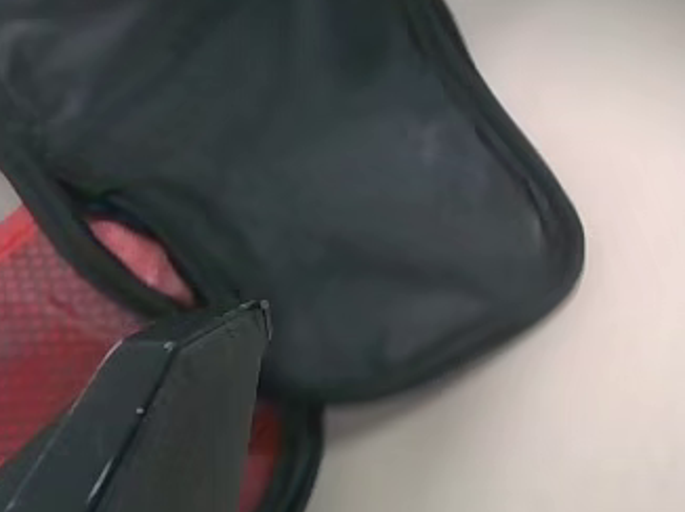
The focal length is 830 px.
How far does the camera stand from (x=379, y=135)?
0.282 m

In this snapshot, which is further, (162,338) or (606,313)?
(606,313)

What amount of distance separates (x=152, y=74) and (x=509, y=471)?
18.3 centimetres

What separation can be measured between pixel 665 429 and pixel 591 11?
0.178 metres

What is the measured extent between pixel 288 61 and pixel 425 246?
0.092 meters

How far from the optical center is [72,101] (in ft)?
0.953

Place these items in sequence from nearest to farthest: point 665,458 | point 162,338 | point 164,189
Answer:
point 162,338 < point 665,458 < point 164,189

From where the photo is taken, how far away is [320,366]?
0.235 m

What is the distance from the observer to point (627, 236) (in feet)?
0.823

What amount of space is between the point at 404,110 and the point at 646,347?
11.7cm

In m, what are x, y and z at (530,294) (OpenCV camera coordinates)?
(0.056, 0.012, 0.241)

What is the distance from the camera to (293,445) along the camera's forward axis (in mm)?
220

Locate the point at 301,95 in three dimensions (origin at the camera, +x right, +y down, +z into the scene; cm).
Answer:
(-1.3, -5.6, 29.3)

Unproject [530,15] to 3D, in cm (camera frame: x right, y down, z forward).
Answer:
(7.4, -9.5, 31.7)

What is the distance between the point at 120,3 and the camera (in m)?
0.311

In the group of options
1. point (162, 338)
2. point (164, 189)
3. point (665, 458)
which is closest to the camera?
point (162, 338)

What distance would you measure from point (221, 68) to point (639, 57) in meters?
0.153

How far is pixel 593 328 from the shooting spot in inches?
9.13

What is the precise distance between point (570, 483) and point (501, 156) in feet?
0.370

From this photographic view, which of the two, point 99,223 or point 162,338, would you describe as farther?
point 99,223

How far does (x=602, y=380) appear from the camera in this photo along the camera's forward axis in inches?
8.73

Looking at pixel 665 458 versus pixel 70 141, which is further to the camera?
pixel 70 141

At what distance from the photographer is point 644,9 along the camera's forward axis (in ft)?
1.022
